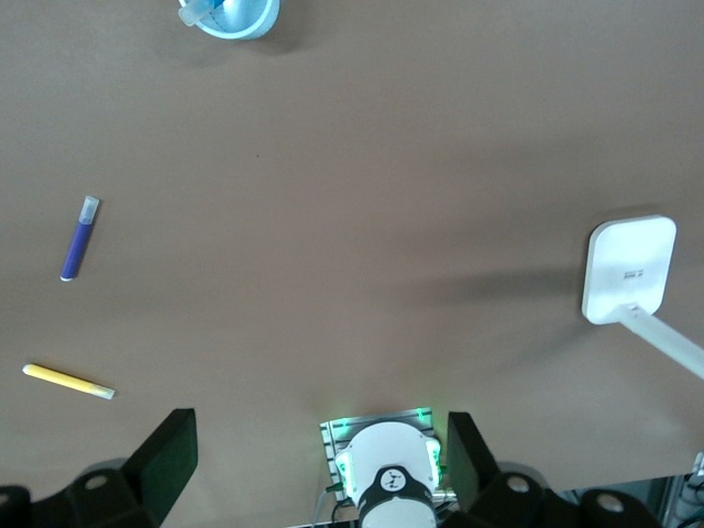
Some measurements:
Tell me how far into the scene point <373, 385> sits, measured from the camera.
About 70.8 centimeters.
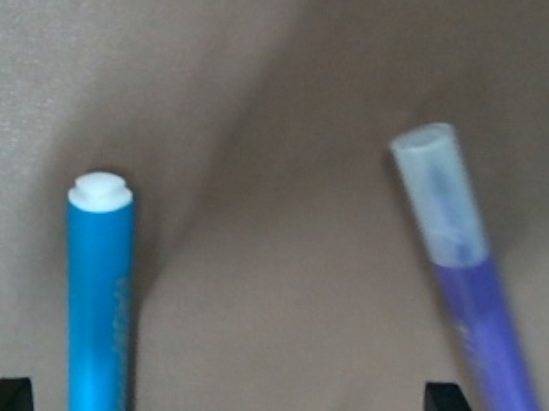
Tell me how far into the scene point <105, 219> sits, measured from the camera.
About 16.8 centimeters.
